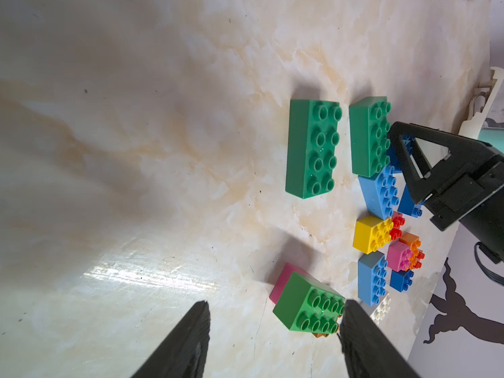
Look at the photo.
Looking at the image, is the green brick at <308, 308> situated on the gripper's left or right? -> right
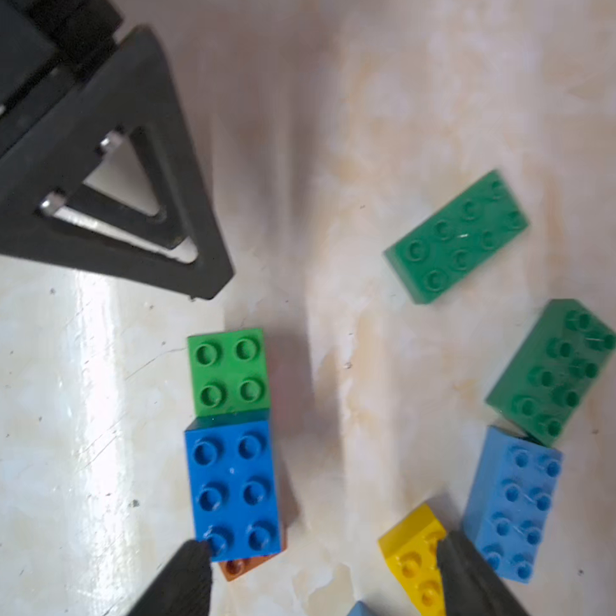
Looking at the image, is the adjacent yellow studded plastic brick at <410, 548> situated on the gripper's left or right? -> right
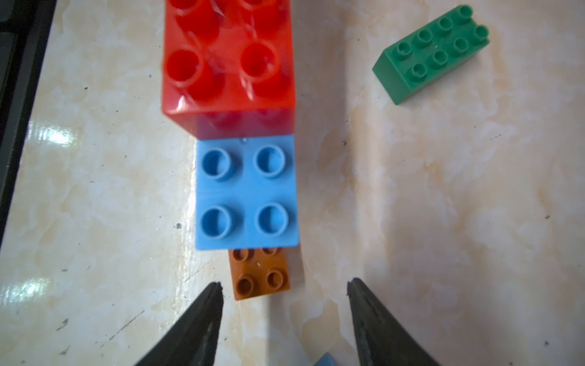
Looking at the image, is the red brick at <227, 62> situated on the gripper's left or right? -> left
